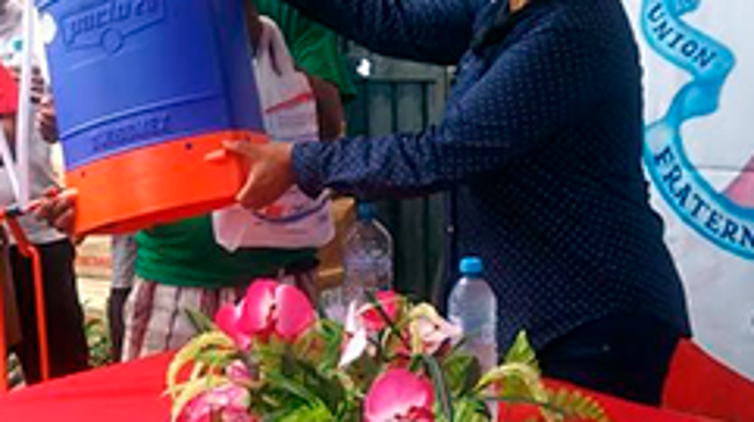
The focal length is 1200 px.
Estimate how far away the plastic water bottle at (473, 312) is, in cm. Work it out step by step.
Edge pixels: (479, 259), (481, 368)
Actual size: about 16.2 cm
Size in the image = sqrt((481 - 479)^2 + (368 - 259)^2) = 109 px
Depth = focal length * actual size / size in the image = 1200 * 16.2 / 109 = 178.3 cm
